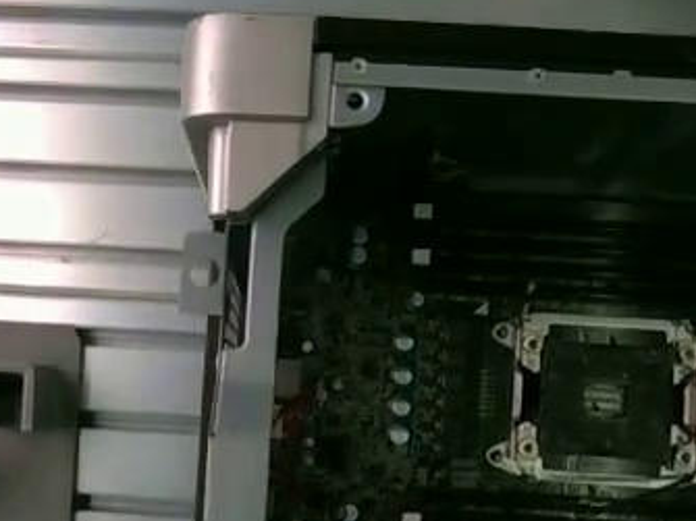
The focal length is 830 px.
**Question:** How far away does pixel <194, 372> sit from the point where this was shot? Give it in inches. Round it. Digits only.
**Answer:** 15

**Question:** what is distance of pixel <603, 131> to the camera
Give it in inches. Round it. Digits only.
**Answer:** 11

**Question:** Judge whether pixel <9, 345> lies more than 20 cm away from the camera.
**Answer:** yes

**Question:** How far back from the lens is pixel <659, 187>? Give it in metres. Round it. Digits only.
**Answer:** 0.38

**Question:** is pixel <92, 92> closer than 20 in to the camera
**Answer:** yes

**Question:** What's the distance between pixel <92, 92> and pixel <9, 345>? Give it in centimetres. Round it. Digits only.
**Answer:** 13

